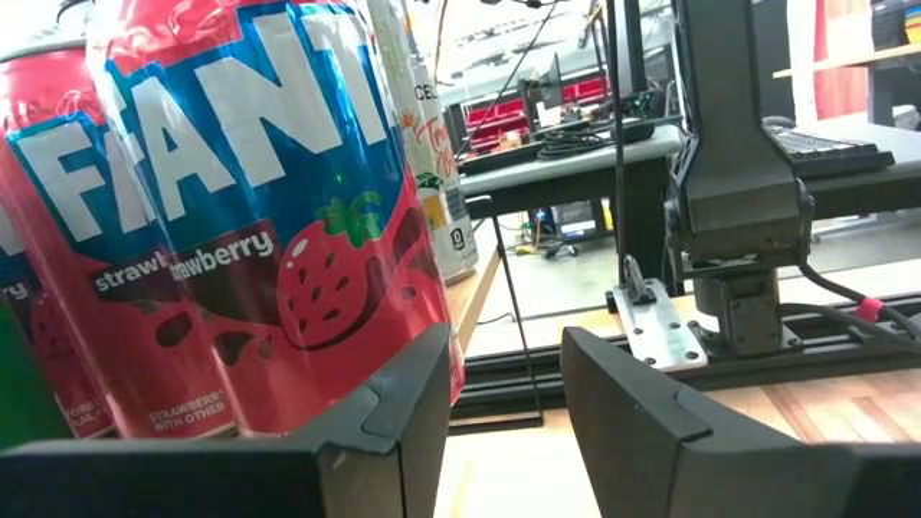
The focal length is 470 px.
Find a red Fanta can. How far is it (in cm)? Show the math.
Pixel: (248, 102)
Edge pixels: (163, 229), (396, 133)
Size in the image = √((396 - 163)² + (229 - 133)²) = 252 px
True size ≈ 6.6 cm
Depth = focal length × true size / size in the image = 470 × 6.6 / 252 = 12.3 cm
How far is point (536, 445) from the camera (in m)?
0.330
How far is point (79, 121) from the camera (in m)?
0.117
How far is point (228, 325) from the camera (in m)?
0.125
